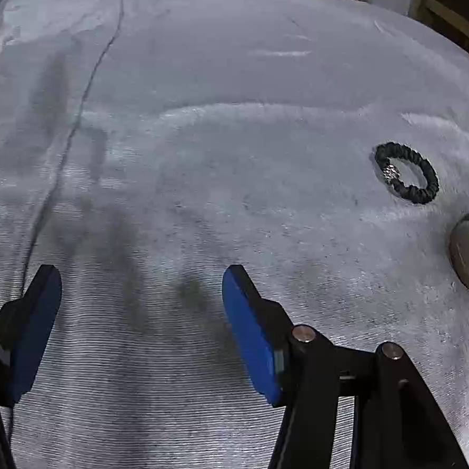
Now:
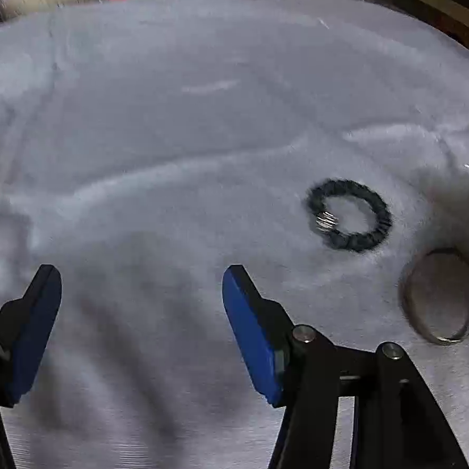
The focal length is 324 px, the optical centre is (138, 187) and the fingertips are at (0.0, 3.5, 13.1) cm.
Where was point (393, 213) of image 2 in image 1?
[439, 180]
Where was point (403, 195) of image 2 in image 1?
[447, 168]
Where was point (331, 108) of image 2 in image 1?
[390, 92]
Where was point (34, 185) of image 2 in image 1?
[114, 104]
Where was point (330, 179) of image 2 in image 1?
[392, 142]
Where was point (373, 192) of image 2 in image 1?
[425, 159]
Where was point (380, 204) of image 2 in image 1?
[430, 170]
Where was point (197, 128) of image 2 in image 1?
[275, 82]
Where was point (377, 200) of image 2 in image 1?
[428, 166]
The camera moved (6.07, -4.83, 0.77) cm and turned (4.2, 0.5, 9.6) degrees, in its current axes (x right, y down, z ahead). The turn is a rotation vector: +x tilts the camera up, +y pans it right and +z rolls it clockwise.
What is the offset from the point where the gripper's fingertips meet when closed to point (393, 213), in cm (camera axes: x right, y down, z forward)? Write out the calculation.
In image 1: (439, 180)
Lens distortion: too large to triangulate
Depth ≈ 16.5 cm
Right of the camera ≈ 17.0 cm
Down from the camera ≈ 1.7 cm
Offset = (right, down, depth) - fingertips = (17.0, 1.7, 16.5) - (0.0, 3.5, 13.1) = (17.0, -1.8, 3.4) cm
If I closed now, would that point be between the fingertips? no
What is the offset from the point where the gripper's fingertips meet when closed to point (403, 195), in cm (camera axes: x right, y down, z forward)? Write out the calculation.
In image 1: (447, 168)
Lens distortion: too large to triangulate
Depth ≈ 17.0 cm
Right of the camera ≈ 18.5 cm
Down from the camera ≈ 0.5 cm
Offset = (right, down, depth) - fingertips = (18.5, 0.5, 17.0) - (0.0, 3.5, 13.1) = (18.5, -3.0, 3.9) cm
If I closed now, would that point be between the fingertips? no
